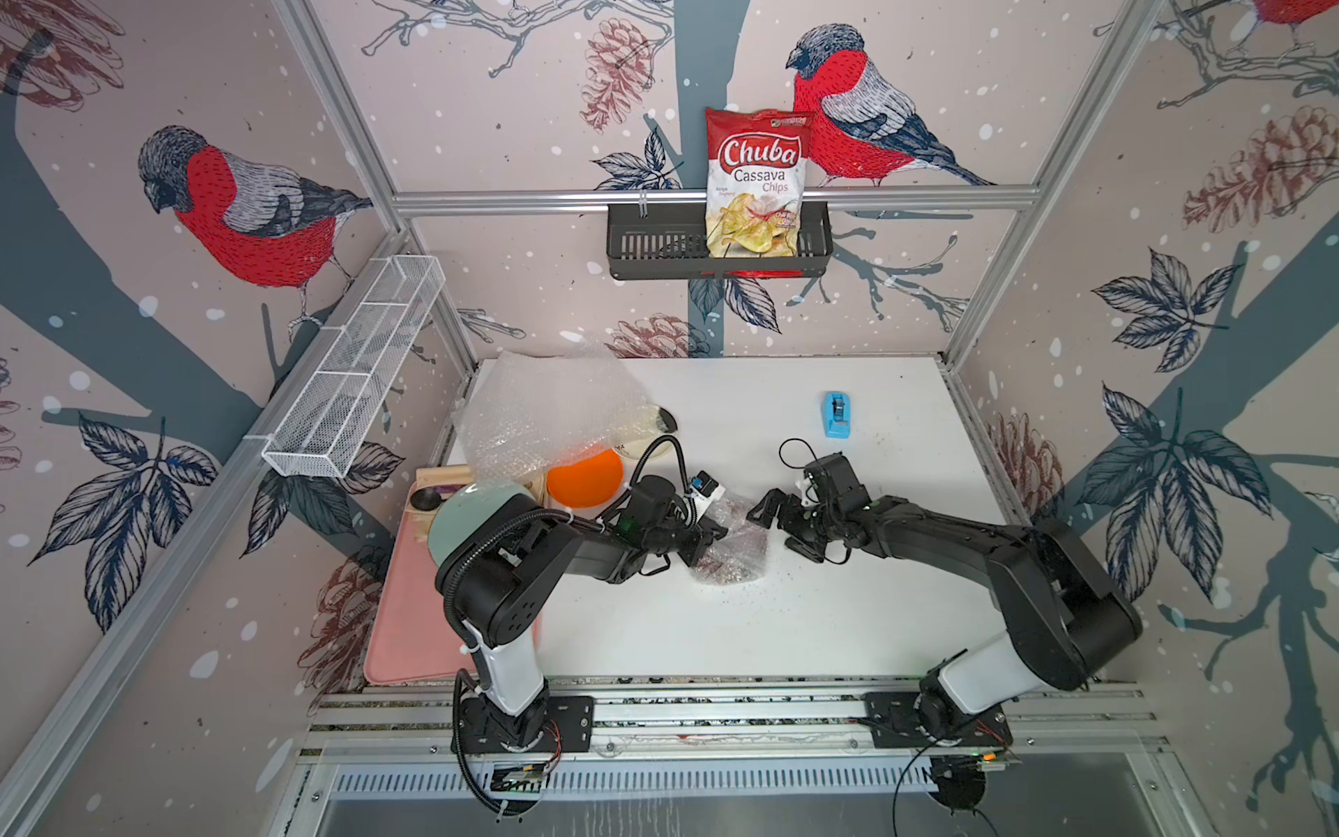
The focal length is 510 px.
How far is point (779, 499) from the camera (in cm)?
84.3
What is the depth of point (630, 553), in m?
0.704
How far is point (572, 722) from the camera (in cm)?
74.5
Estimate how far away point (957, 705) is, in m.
0.634
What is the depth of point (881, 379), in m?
1.189
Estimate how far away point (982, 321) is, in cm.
115.2
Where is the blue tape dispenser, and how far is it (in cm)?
(838, 411), 108.0 cm
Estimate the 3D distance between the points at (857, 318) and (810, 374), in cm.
17.3
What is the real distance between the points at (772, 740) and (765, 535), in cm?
31.1
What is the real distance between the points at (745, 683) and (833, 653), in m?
0.152
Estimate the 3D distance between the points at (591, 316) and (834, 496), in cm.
69.8
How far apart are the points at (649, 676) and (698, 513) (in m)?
0.271
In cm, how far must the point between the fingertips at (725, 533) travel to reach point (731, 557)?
6.3
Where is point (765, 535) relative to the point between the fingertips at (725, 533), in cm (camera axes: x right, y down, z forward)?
7.3, 0.5, 1.1
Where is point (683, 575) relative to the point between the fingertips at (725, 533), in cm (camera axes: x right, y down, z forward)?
-7.5, 6.9, -1.6
